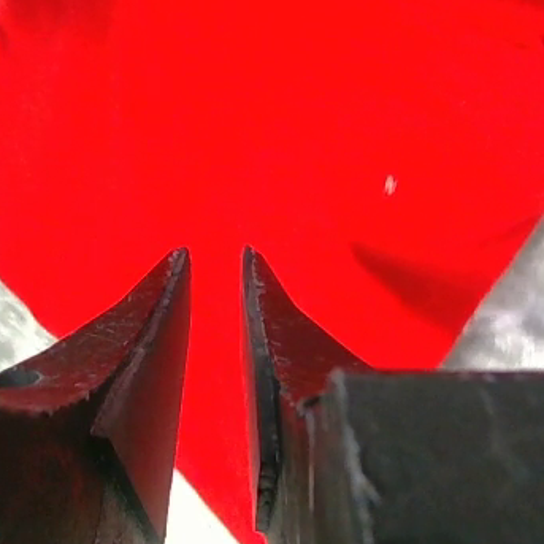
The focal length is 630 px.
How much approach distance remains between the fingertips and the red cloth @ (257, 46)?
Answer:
0.068 metres
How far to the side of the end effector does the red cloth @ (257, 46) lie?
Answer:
Right: 0.011 metres
